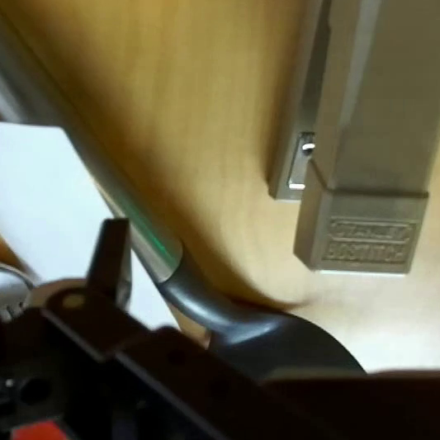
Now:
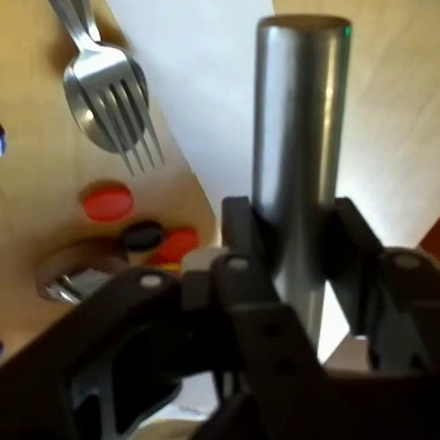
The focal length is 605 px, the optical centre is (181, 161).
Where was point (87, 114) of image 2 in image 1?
out of view
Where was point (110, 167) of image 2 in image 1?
hidden
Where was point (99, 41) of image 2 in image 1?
out of view
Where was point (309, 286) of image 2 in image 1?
moved
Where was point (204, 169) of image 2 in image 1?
hidden
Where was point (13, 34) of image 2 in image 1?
out of view
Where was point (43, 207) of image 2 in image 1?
out of view
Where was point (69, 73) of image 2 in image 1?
out of view
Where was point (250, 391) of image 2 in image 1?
on the gripper
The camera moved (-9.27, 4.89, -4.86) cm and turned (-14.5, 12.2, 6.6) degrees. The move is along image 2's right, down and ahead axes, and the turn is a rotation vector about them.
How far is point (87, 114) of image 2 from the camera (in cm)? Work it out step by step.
In image 1: out of view, so can't triangulate
Estimated depth ≈ 31.3 cm
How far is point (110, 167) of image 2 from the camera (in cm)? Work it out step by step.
In image 1: hidden, so can't triangulate
Estimated depth ≈ 37.1 cm
